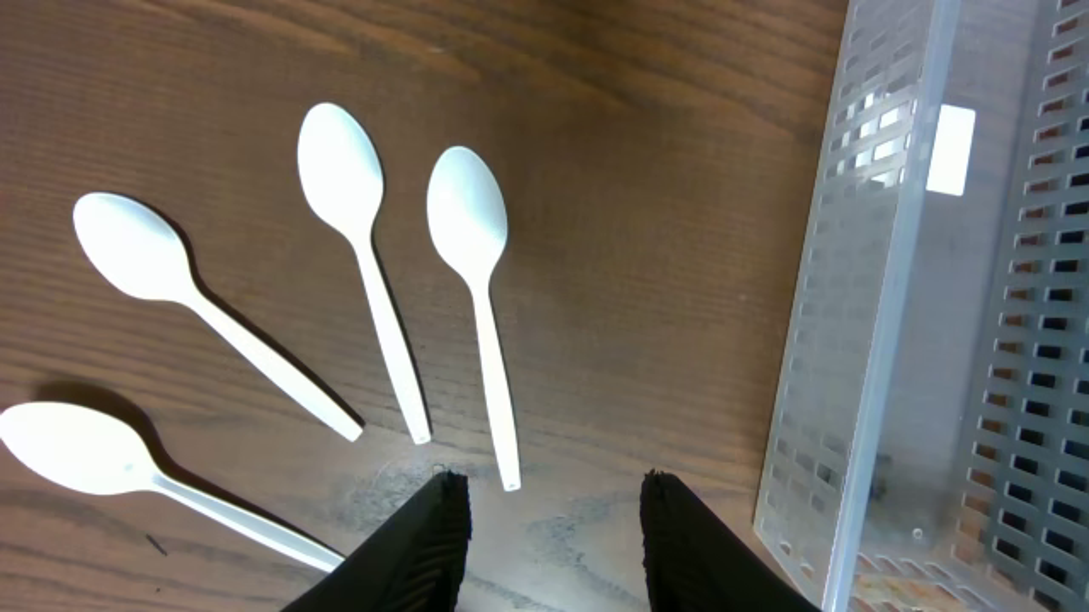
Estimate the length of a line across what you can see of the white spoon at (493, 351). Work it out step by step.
True size ≈ 16.9 cm
Opposite edges: (453, 149), (520, 484)
Size in the image = √((520 − 453)² + (484 − 149)²) = 342 px
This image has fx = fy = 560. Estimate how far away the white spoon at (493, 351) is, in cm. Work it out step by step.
Depth = focal length × true size / size in the image = 560 × 16.9 / 342 = 27.7 cm
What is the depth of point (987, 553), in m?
0.28
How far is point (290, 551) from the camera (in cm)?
26.6
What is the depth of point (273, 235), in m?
0.26
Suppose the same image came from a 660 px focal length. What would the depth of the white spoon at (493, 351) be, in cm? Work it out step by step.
Depth = focal length × true size / size in the image = 660 × 16.9 / 342 = 32.6 cm
